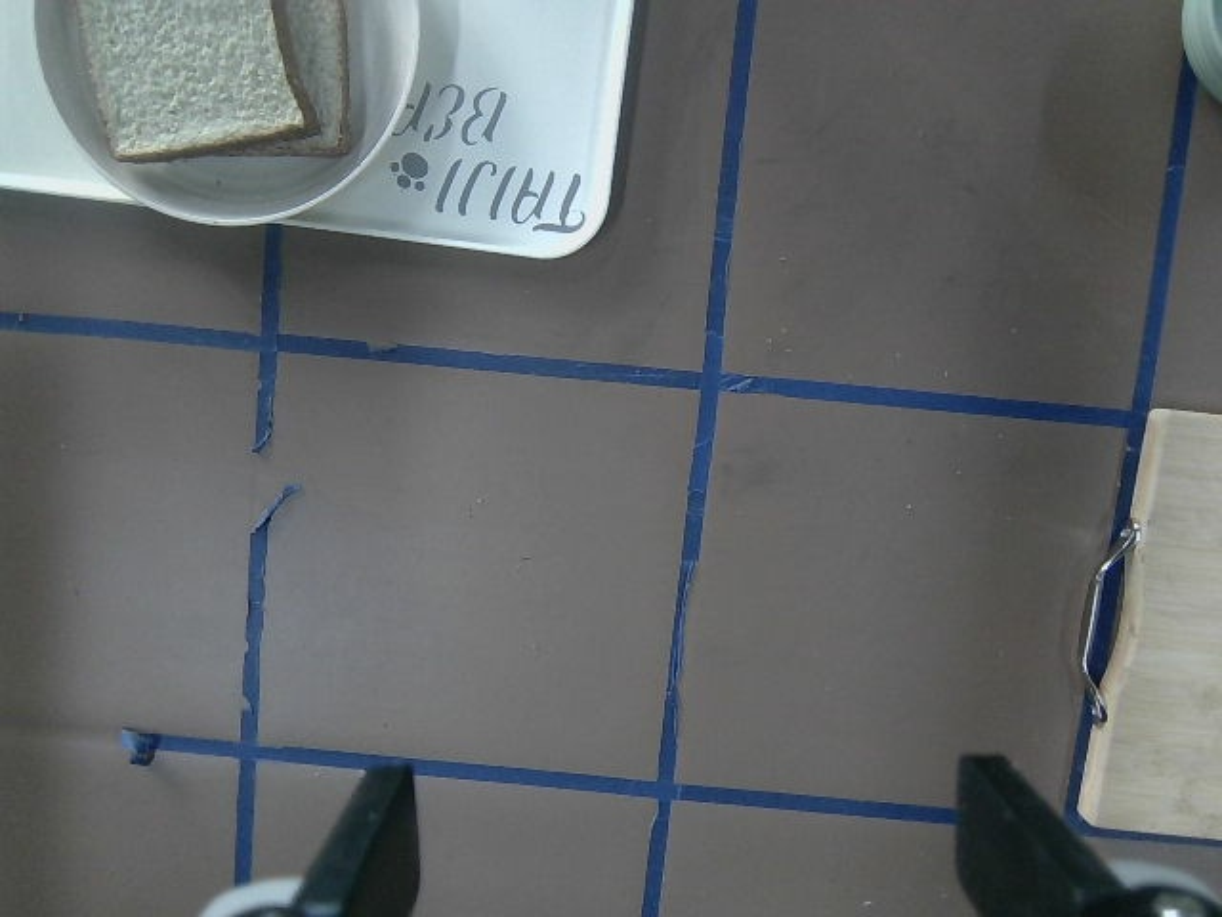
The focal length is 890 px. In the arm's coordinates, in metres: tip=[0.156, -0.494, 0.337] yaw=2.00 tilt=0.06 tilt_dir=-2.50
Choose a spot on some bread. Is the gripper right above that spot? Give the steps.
Bread: pixel (197, 77)
Going straight down, the gripper lands at: (646, 529)
Gap right in the image ≈ -0.217 m
Gap up in the image ≈ 0.238 m
Image right, in the arm's axes = (cos(yaw), sin(yaw)) = (cos(2.00), sin(2.00)) = (-0.416, 0.909)
Image up, in the arm's axes = (-sin(yaw), cos(yaw)) = (-0.909, -0.416)
Move = gap right * image right + gap up * image up = -0.217 * (-0.416, 0.909) + 0.238 * (-0.909, -0.416) = (-0.126, -0.296) m
Target = tip + move = (0.156, -0.494) + (-0.126, -0.296) = (0.030, -0.790) m
Length of the move = sqrt((-0.126)^2 + (-0.296)^2) = 0.322 m
Lined up (within 0.02 m)? 0.322 >= 0.02, so no
